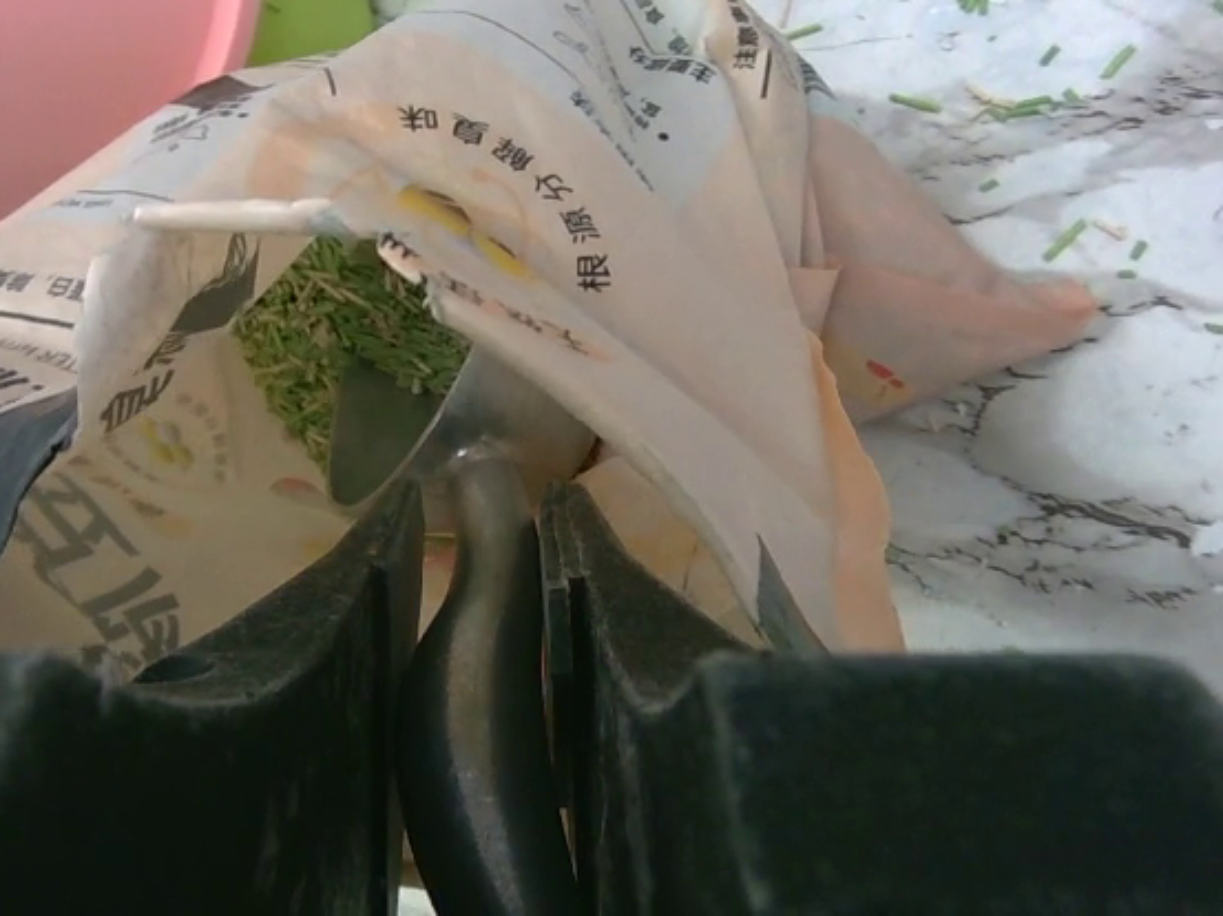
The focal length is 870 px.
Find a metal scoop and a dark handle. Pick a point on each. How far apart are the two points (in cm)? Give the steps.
Metal scoop: at (483, 450), depth: about 16.4 cm
Dark handle: at (472, 744), depth: about 9.8 cm
Difference in the image plane: about 2.9 cm
Depth difference = 16.4 - 9.8 = 6.6 cm
Straight-line distance = sqrt(difference in the image plane^2 + depth difference^2) = sqrt(2.9^2 + 6.6^2) = 7.2 cm
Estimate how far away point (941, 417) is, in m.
0.216
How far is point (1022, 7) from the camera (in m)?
0.209
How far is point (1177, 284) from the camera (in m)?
0.188
